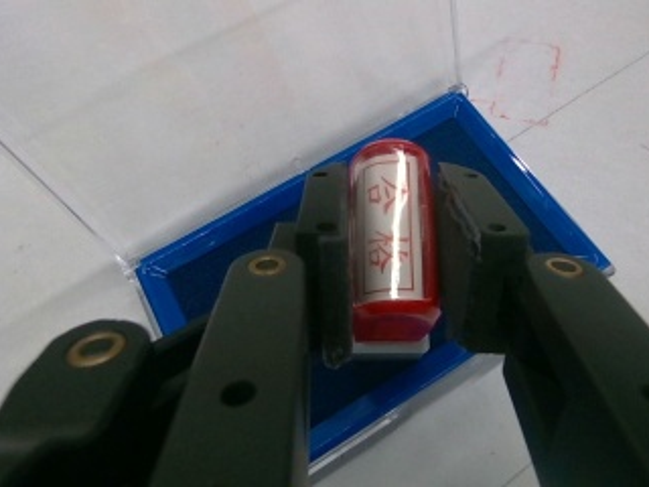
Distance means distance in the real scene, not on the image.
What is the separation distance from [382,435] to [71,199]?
0.15 m

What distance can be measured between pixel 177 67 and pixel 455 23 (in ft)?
0.42

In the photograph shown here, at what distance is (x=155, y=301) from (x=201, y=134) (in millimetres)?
76

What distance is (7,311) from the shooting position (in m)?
0.17

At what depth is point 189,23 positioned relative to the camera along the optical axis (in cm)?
21.2

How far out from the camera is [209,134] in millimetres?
187

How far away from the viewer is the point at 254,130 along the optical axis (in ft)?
0.61

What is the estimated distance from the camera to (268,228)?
154 mm

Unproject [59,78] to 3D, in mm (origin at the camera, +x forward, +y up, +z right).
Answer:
(208, 75, -119)

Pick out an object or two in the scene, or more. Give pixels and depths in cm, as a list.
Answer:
- red stamp (392,238): 10.2 cm

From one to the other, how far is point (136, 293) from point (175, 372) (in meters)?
0.10

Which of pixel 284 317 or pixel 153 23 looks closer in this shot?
pixel 284 317

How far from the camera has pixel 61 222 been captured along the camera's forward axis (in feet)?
0.59

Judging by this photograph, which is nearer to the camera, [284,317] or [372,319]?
[284,317]

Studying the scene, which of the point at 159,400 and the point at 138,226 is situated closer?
the point at 159,400

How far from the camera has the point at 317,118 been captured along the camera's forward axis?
0.18m

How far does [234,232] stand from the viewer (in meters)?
0.15

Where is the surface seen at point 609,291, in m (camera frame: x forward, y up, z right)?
(0.069, -0.008, 0.047)
